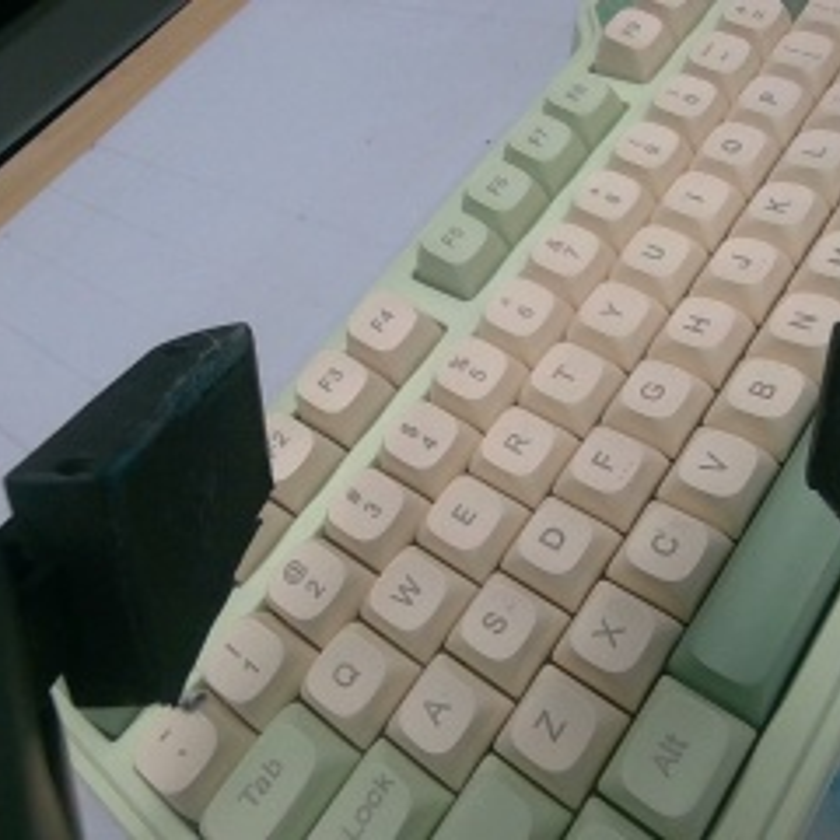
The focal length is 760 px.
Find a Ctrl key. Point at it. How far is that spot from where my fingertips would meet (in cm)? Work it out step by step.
Where the fingertips would meet: at (535, 387), depth ≈ 10.8 cm
Ctrl key: at (684, 750), depth ≈ 12.2 cm
Ahead = object depth - fingertip depth = 12.2 - 10.8 = 1.4 cm
Right of the fingertips ≈ 2.5 cm
Down from the fingertips ≈ 5.8 cm
Straight-line distance = √(ahead² + right² + down²) = √(1.4² + 2.5² + 5.8²) = 6.5 cm
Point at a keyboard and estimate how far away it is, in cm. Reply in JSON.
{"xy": [554, 635], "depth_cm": 14.0}
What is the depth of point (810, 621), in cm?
13.1
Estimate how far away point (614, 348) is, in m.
0.167
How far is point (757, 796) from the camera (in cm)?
12.2
